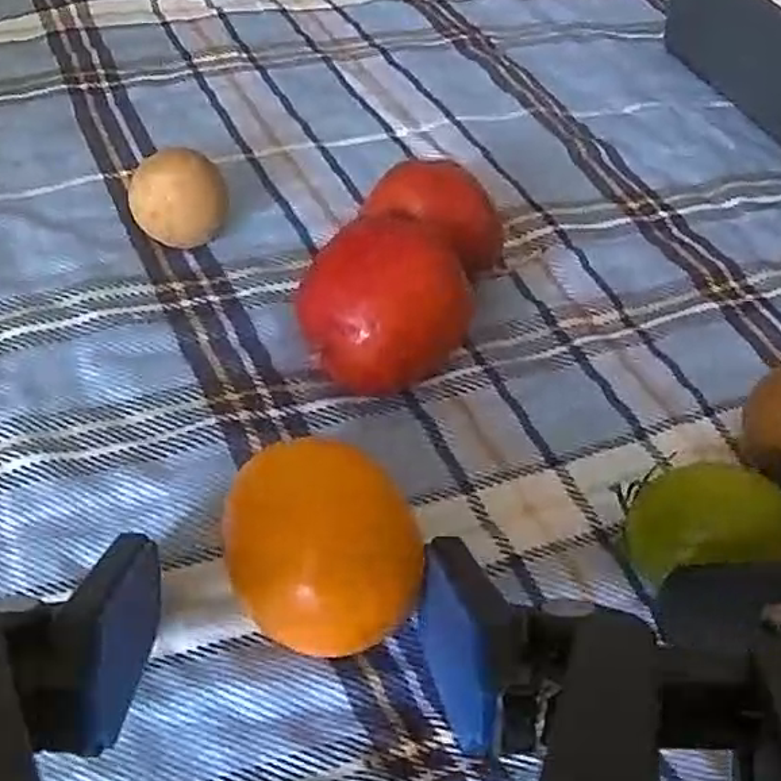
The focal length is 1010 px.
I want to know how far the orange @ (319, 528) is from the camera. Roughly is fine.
6 inches

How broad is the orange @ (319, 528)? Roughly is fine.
1 inch

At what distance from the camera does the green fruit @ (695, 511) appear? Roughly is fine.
6 inches

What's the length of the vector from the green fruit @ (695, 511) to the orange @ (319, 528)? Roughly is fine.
3 inches

